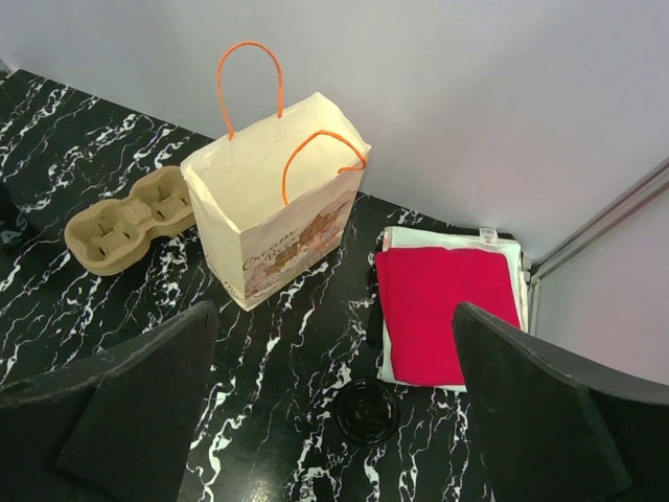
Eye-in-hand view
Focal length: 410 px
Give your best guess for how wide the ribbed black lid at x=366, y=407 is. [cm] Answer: 10 cm
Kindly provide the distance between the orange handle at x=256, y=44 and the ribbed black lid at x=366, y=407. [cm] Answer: 55 cm
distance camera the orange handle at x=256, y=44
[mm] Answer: 583 mm
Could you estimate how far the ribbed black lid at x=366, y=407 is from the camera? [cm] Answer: 61 cm
